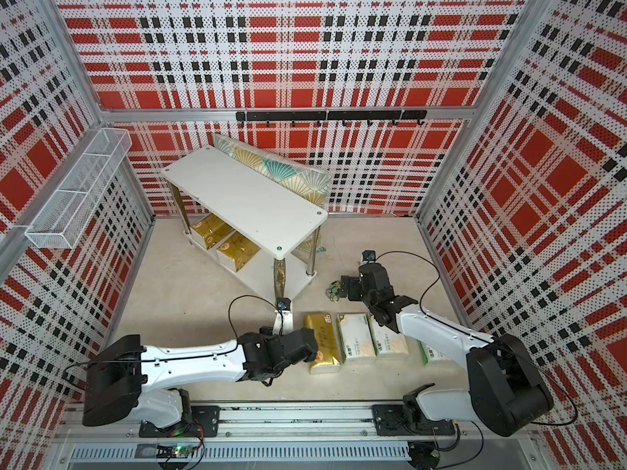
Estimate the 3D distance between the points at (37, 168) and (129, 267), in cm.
52.4
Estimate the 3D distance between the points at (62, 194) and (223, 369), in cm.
60.4
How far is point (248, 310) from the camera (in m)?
0.966
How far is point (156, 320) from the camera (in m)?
0.952
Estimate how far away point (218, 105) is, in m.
0.911
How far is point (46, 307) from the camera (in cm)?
71.4
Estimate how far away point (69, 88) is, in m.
0.807
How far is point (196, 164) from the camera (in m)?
0.908
